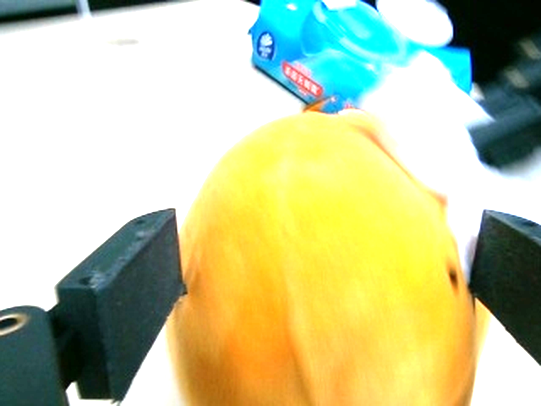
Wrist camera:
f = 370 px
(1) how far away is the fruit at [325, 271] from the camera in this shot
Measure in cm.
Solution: around 8.2 centimetres
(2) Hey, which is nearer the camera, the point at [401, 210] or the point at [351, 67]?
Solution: the point at [401, 210]
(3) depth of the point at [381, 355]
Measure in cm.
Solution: around 7.8 centimetres
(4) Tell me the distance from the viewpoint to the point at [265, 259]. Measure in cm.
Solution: around 8.7 centimetres
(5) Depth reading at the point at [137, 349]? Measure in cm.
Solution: around 7.4 centimetres
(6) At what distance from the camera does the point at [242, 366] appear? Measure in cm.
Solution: around 8.7 centimetres
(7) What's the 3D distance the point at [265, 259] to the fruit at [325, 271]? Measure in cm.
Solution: around 1.4 centimetres
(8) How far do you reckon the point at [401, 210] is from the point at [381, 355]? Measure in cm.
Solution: around 3.4 centimetres
